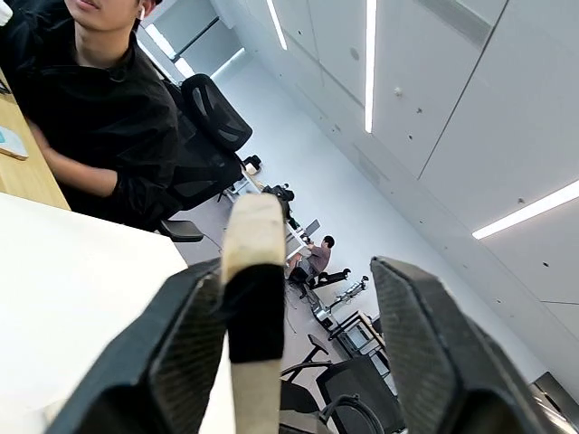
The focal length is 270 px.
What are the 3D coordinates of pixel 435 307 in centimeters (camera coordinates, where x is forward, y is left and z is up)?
(6.3, -3.1, -1.6)

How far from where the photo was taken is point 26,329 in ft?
0.951

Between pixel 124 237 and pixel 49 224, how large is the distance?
147 millimetres

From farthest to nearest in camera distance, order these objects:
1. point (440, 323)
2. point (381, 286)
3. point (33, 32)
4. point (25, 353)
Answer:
1. point (33, 32)
2. point (25, 353)
3. point (381, 286)
4. point (440, 323)

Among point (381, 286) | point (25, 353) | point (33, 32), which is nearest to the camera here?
point (381, 286)

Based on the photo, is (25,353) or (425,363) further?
(25,353)

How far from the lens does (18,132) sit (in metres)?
0.525

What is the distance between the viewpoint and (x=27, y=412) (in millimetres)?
237

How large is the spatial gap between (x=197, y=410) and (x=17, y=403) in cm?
29.4

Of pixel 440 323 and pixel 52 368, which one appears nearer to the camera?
pixel 440 323

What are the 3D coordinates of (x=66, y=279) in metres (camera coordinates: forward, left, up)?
(0.375, 0.318, -0.056)

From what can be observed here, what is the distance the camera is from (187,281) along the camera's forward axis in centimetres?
7.3

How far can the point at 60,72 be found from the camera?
680 millimetres

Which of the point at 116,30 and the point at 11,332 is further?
the point at 116,30

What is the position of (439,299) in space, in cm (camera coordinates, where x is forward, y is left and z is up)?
(6.5, -3.3, -1.4)

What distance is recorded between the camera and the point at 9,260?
0.324m

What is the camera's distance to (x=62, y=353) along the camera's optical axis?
30.5 centimetres

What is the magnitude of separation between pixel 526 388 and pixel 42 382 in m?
0.383

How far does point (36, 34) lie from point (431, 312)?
3.404ft

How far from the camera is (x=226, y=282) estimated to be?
61 mm

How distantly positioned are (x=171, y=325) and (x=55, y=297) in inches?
15.76

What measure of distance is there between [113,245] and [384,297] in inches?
22.13

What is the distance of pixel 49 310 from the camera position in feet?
1.068
